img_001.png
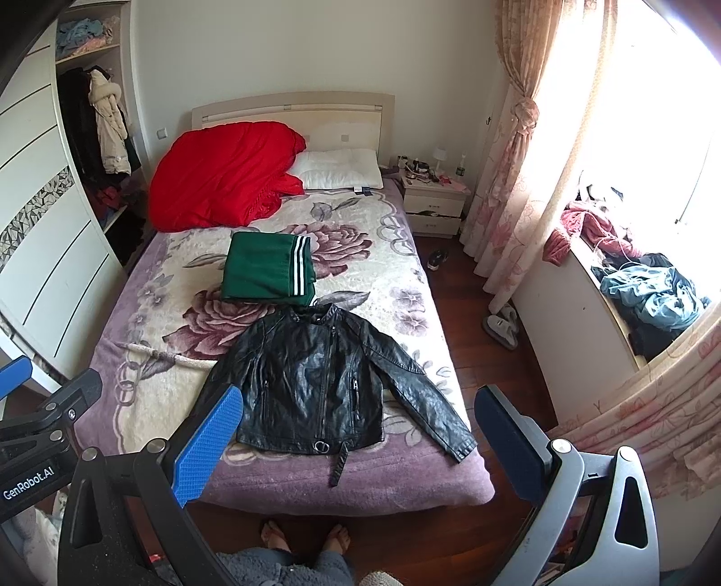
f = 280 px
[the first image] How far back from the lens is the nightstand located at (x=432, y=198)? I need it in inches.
49.0 inches

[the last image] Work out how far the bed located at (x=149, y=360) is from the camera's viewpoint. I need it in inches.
19.9 inches

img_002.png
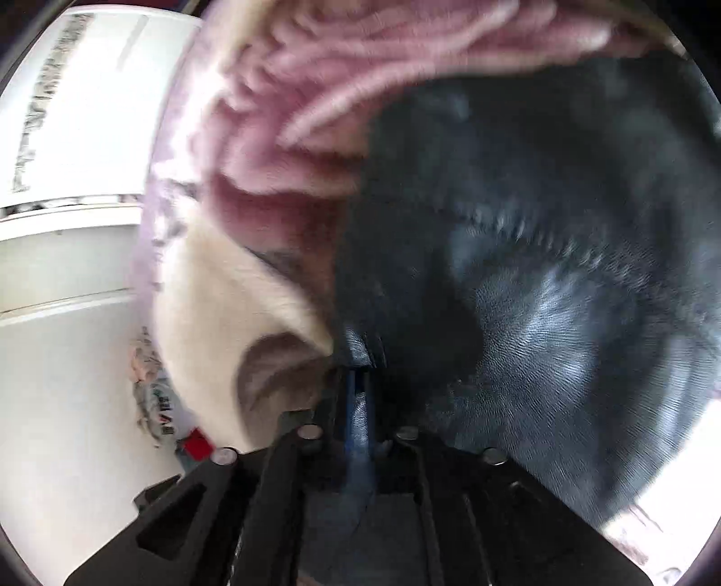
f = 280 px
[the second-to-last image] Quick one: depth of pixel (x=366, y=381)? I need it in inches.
21.0 inches

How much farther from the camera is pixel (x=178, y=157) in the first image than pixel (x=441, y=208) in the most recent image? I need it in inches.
27.0 inches

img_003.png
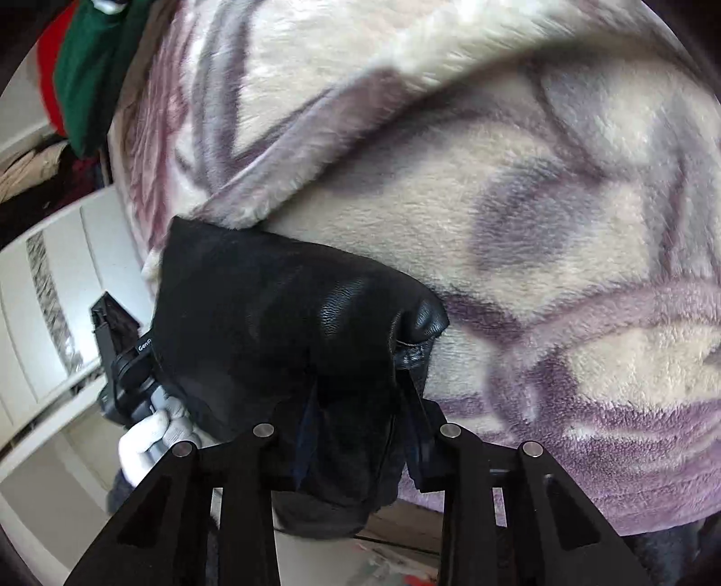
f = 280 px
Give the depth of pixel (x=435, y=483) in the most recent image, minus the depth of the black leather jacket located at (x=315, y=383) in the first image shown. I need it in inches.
-18.0 inches

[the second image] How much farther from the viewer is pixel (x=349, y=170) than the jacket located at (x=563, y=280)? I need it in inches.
2.3 inches

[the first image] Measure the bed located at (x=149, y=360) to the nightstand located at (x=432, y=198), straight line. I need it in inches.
50.9 inches

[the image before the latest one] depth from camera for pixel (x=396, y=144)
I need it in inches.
4.9 inches

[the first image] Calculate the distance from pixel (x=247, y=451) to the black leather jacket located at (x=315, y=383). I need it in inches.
7.6 inches

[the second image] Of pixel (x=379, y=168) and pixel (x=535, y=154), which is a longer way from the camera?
pixel (x=379, y=168)

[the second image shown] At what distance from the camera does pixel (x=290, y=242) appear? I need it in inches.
7.0 inches

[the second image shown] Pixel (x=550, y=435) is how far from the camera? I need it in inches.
4.1 inches

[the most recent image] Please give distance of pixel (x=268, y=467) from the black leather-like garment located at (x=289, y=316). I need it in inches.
2.7 inches

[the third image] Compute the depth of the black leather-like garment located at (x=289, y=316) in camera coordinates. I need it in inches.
4.6 inches

